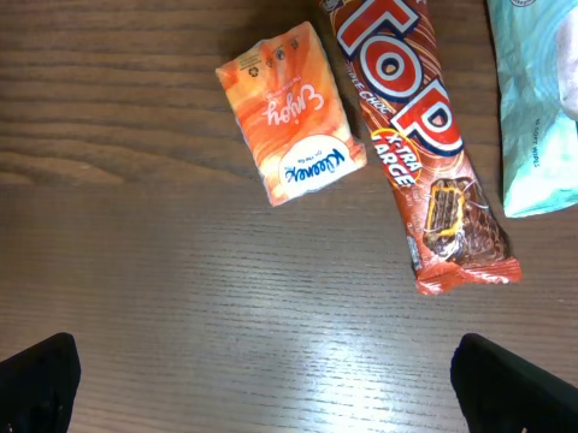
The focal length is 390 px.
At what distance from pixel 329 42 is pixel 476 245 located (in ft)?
0.417

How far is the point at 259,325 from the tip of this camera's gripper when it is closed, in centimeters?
14.7

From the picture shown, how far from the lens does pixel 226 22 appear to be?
0.206 metres

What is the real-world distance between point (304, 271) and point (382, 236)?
4.9 cm

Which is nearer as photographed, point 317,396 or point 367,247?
point 367,247

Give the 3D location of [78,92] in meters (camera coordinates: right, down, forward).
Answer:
(-0.122, -0.072, 0.218)

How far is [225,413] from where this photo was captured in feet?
0.827

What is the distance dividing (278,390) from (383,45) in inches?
8.08

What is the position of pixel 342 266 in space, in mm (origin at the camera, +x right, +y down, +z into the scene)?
(30, 29, 227)

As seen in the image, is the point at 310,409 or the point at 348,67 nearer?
the point at 348,67

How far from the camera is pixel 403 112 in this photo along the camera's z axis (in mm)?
189

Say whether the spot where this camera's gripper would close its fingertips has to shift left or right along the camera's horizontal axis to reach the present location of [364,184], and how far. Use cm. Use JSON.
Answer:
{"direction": "right", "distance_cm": 4.8}

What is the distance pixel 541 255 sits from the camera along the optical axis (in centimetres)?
21.8

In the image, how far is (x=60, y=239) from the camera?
23.7 cm

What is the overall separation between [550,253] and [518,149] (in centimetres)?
6.6

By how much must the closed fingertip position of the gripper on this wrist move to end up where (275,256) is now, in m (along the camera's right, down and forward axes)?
(-0.001, -0.010, 0.134)

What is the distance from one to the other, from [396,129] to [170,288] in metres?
0.159

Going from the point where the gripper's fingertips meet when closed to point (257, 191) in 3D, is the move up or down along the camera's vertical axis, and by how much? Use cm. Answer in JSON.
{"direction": "up", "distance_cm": 4.8}

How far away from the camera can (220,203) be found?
0.739 feet

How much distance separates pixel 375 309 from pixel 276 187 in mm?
97

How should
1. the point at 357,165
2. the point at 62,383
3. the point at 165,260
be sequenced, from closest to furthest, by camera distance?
the point at 62,383, the point at 357,165, the point at 165,260

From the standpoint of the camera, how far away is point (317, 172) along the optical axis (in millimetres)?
186

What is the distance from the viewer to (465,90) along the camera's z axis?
0.672 feet

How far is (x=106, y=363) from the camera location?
252 mm

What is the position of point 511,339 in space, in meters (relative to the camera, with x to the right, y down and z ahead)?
(0.125, 0.070, 0.228)

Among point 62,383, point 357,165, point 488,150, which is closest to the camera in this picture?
point 62,383

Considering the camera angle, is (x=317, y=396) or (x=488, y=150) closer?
(x=488, y=150)
